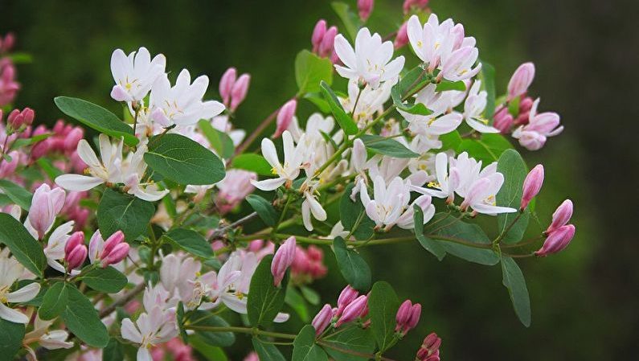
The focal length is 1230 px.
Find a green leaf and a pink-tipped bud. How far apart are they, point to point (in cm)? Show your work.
Green leaf: pixel (512, 195), depth ≈ 45.7 cm
Pink-tipped bud: pixel (283, 260), depth ≈ 44.5 cm
Offset in the image plane ≈ 8.8 cm
Depth offset = 45.7 − 44.5 = 1.2 cm
Distance = √(offset in the image plane² + depth offset²) = √(8.8² + 1.2²) = 8.9 cm
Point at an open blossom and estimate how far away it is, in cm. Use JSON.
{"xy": [182, 100], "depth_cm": 43.9}
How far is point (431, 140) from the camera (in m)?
0.47
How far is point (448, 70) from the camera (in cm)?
44.5
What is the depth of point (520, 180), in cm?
45.8
